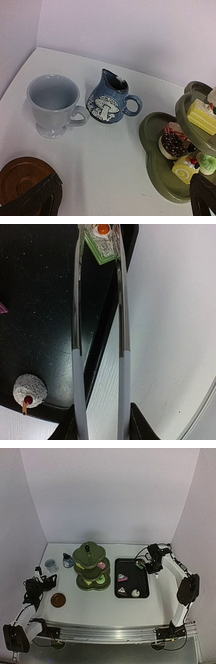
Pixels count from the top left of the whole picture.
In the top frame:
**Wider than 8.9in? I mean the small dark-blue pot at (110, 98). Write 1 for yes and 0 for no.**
0

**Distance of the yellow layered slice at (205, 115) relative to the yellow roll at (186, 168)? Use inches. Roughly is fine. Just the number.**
5

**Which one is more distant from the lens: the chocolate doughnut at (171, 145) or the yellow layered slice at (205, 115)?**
chocolate doughnut

